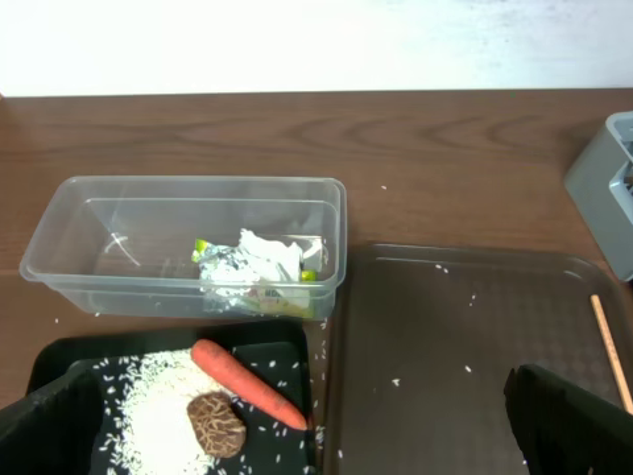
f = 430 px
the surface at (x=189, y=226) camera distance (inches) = 20.8
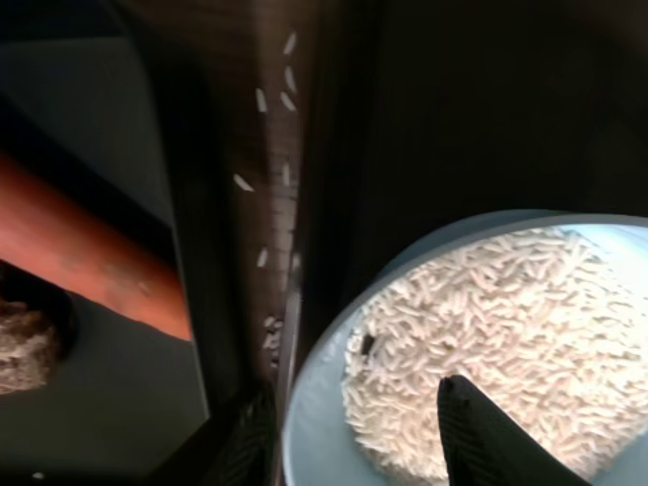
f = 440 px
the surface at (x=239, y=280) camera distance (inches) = 5.5
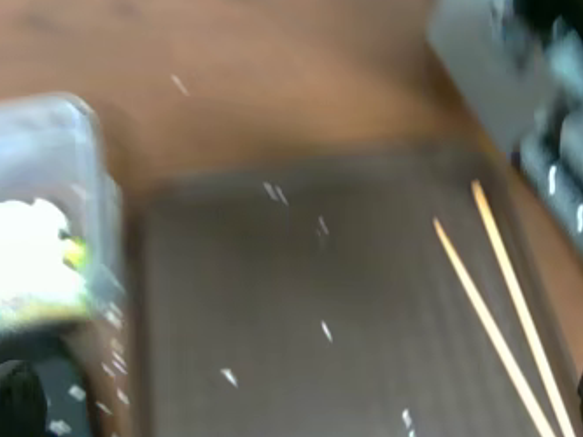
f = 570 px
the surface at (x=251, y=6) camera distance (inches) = 21.4
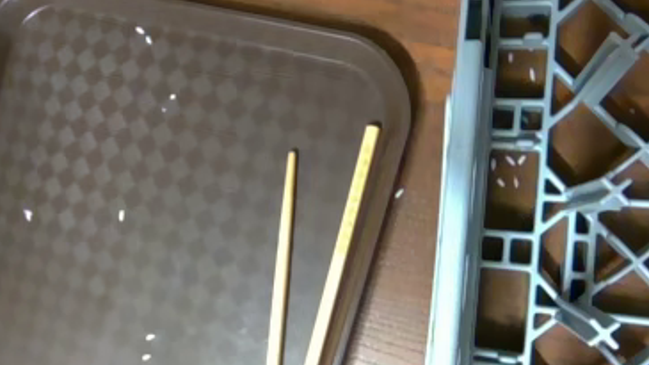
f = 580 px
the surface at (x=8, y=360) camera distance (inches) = 14.8
